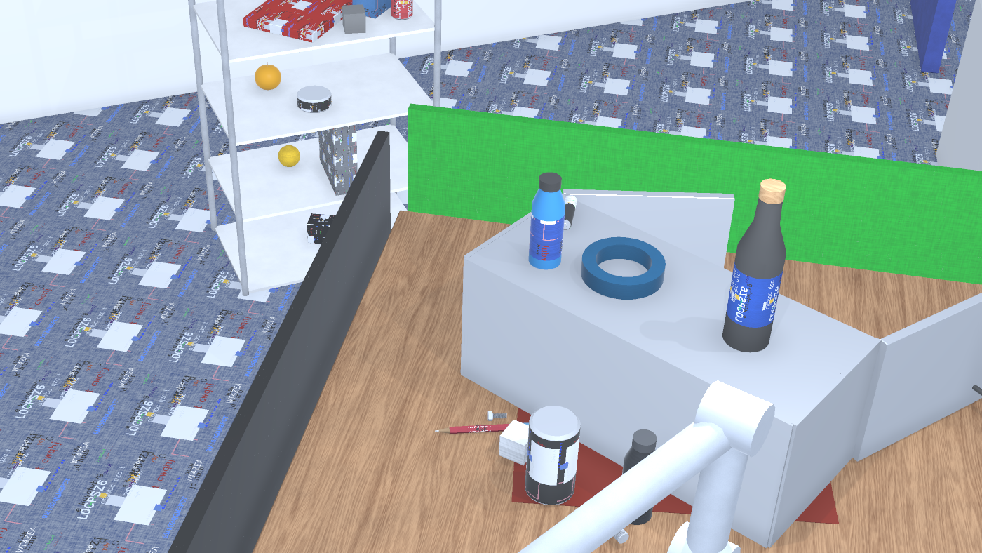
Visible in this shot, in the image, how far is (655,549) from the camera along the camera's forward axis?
1.76m

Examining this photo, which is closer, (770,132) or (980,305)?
(980,305)

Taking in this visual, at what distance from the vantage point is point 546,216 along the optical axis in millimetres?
1835

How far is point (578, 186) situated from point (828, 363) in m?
0.77

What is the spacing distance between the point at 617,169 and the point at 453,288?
0.39 metres

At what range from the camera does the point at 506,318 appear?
189.9 cm

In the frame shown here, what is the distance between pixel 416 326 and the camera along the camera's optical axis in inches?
83.19

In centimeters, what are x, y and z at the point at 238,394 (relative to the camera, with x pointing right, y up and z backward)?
(-58.5, -27.3, -319.6)

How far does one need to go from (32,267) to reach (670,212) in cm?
209.8

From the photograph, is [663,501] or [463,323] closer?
[663,501]

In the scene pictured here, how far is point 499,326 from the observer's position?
1916 millimetres

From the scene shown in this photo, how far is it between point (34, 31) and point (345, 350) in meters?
2.42

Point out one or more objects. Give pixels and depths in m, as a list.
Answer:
- pencil (475, 429): 1.917 m

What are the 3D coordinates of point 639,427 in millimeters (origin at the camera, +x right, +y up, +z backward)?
(195, -199, -1821)

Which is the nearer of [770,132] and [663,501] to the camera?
[663,501]

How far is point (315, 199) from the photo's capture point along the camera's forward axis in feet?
11.37

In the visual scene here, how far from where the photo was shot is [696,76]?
455.9cm

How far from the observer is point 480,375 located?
1992 mm
